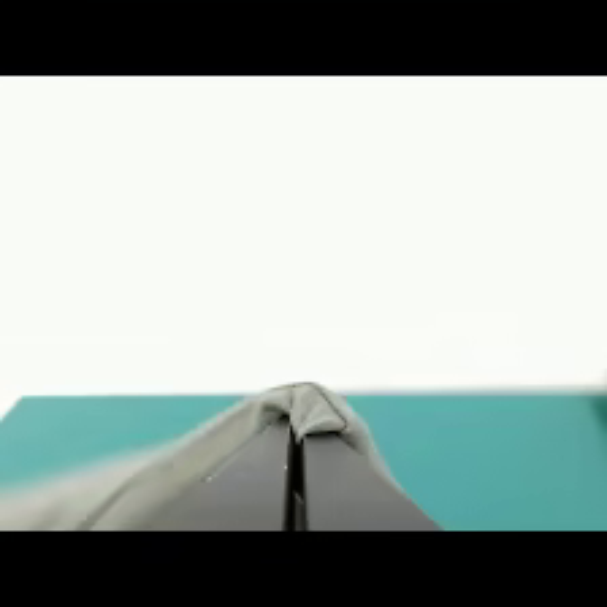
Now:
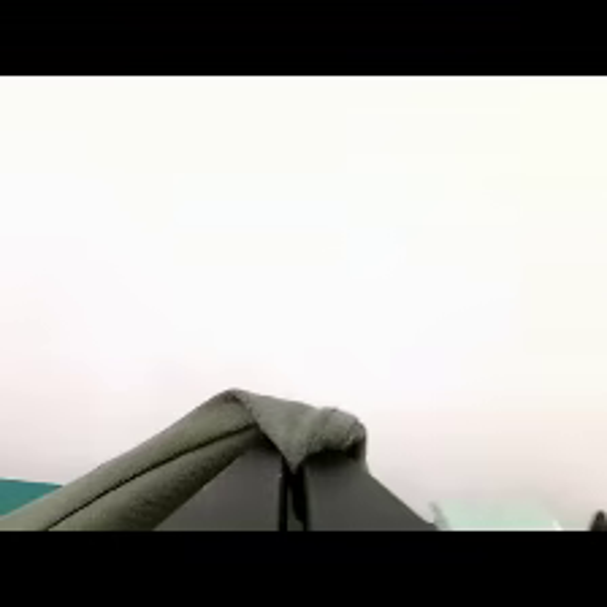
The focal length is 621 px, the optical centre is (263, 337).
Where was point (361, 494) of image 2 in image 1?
on the gripper
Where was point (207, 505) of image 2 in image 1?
on the gripper
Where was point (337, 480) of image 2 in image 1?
on the gripper
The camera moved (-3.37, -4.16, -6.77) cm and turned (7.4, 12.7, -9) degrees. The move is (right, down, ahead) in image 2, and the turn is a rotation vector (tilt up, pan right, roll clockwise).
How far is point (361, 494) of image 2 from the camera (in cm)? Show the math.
In image 1: it moves with the camera, so can't triangulate
Depth by eye ≈ 12.0 cm
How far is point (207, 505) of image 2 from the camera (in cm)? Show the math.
In image 1: it moves with the camera, so can't triangulate
Depth by eye ≈ 11.2 cm
